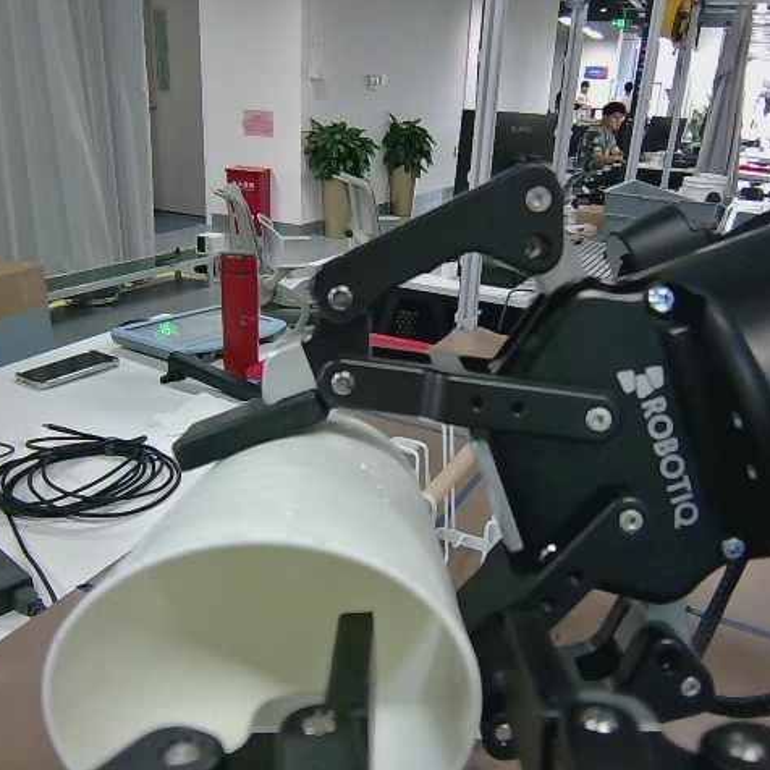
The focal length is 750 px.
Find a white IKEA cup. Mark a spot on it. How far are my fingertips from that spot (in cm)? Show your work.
Where the fingertips would meet: pixel (452, 657), depth ≈ 16.0 cm
White IKEA cup: pixel (207, 634), depth ≈ 19.8 cm
Forward = object depth - fingertip depth = 19.8 - 16.0 = 3.8 cm
Right of the fingertips ≈ -6.1 cm
Down from the fingertips ≈ 0.8 cm
Total distance = sqrt(forward^2 + right^2 + down^2) = sqrt(3.8^2 + (-6.1)^2 + 0.8^2) = 7.2 cm
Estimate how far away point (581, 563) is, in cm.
17.5
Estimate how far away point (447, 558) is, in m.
0.720
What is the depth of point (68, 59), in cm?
380.6
